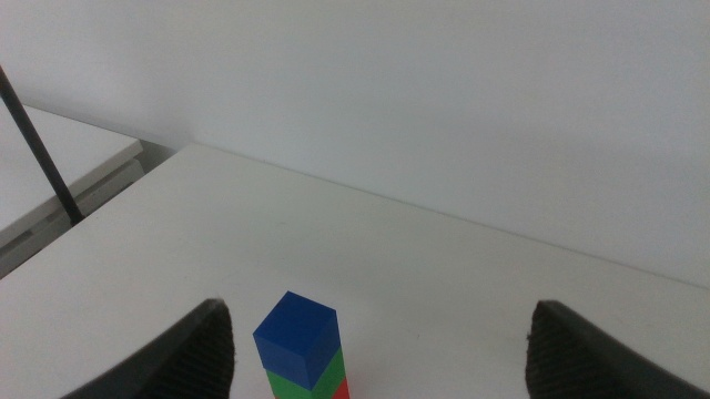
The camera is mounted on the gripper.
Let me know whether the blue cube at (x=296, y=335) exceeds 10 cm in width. No.
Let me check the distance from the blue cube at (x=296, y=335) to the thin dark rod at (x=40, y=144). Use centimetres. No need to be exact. Roughly 59 cm.
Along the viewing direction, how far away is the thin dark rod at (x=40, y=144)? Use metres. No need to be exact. Approximately 0.75 m.
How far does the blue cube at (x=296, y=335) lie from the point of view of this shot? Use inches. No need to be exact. About 15 in from the camera.
